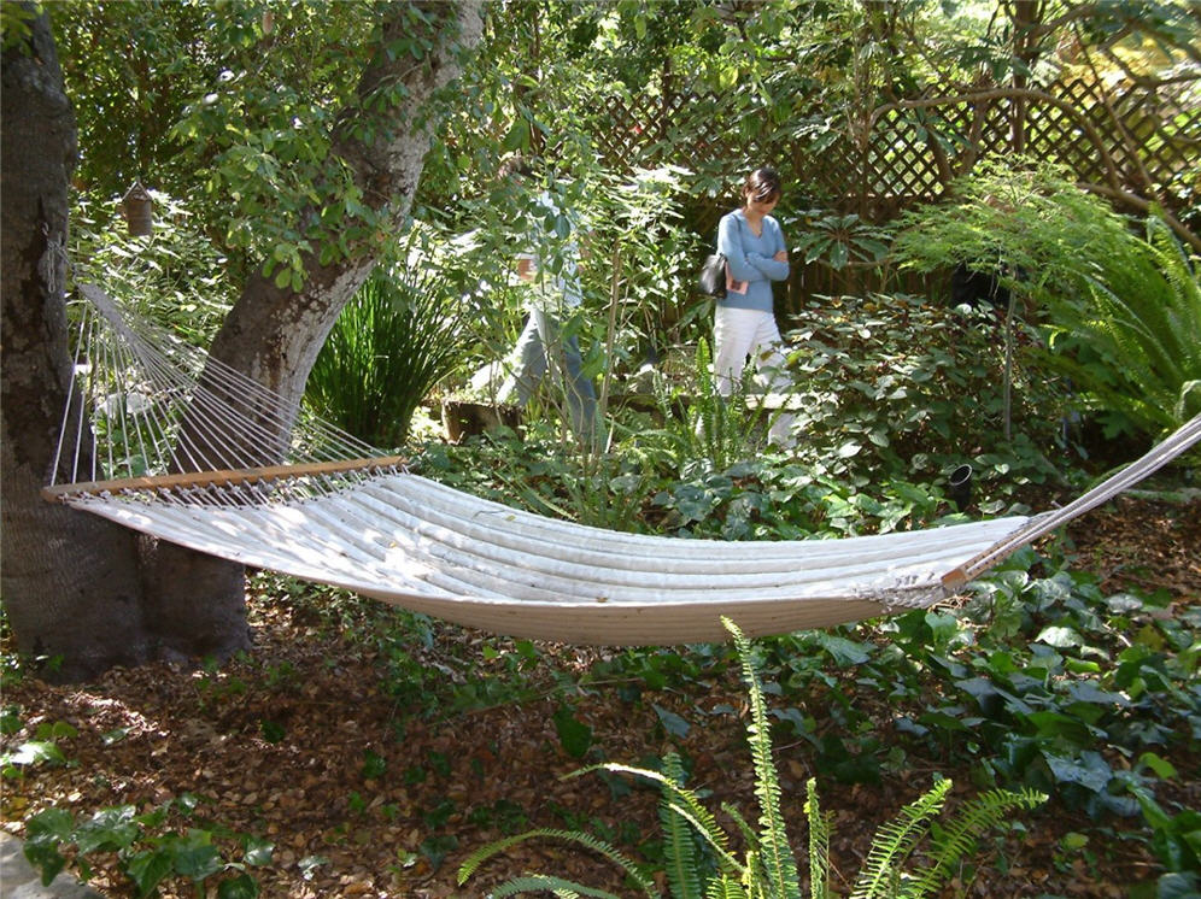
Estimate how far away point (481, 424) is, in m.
4.91
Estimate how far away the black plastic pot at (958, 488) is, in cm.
308.8
